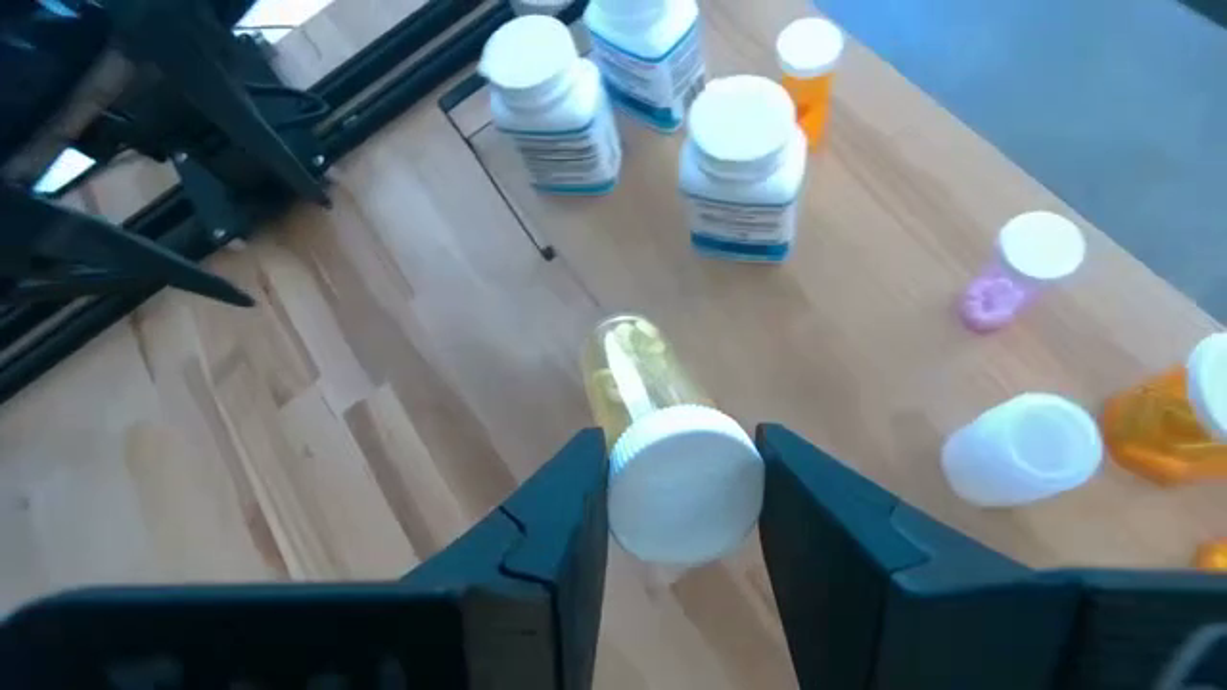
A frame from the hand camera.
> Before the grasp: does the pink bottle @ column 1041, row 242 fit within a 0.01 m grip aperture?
no
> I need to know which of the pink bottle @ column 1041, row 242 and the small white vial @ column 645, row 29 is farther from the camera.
the small white vial
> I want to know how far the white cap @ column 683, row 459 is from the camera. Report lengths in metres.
0.096 m
